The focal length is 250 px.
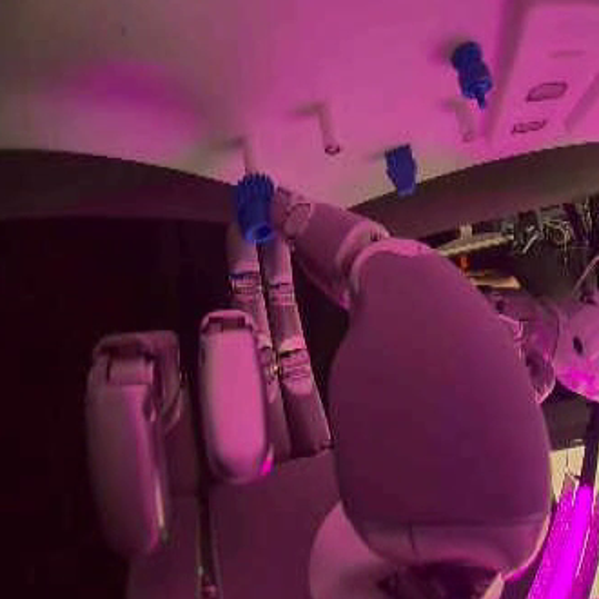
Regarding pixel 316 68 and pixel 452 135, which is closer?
pixel 316 68

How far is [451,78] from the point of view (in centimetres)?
7.8

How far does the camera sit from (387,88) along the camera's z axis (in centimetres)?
8.8

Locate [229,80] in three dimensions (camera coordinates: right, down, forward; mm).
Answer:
(-27, -63, 75)

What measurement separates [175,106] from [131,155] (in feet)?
0.12

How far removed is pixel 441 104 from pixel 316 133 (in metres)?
0.07

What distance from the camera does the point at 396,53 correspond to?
0.228 ft

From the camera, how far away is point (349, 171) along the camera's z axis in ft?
0.54

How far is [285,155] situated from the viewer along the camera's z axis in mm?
133

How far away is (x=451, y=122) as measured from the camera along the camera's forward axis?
0.11 metres

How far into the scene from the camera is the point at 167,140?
96 millimetres

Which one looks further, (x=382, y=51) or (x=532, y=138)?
(x=532, y=138)

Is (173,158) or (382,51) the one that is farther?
(173,158)

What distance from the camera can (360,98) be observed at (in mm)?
95

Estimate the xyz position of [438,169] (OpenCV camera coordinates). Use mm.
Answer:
(115, -91, 176)

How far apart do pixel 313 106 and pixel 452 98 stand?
0.07 meters

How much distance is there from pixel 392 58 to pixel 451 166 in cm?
13.5

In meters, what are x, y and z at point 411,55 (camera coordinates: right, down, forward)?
(0.039, -0.075, 0.069)

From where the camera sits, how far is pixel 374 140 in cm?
13.0

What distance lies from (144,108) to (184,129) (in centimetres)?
2.1
